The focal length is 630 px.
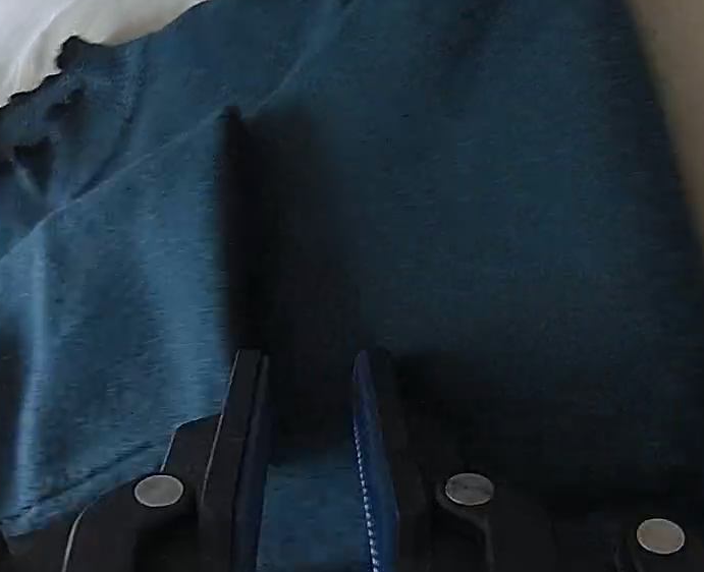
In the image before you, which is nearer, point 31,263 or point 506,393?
point 506,393

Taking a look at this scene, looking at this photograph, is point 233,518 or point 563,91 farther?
point 563,91

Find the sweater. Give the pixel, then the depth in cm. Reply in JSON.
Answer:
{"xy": [481, 123], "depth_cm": 13.2}

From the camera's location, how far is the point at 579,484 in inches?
3.91

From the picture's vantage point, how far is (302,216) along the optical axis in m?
0.156

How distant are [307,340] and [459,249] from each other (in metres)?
0.041

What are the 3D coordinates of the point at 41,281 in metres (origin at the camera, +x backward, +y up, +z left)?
(-0.203, -0.001, 0.108)

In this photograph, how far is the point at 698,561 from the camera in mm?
64

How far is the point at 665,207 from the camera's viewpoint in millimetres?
104

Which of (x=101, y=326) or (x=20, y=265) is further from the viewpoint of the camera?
(x=20, y=265)

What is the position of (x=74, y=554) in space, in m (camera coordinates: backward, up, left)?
(-0.065, -0.033, 0.032)

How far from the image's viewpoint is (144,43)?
0.770 ft

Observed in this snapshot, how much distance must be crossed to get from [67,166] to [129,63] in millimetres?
50

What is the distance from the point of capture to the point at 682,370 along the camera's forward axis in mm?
94

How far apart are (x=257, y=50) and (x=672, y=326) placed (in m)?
0.152

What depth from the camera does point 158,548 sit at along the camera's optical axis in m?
0.072

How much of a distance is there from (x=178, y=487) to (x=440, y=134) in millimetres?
94

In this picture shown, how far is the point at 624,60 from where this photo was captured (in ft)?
0.379
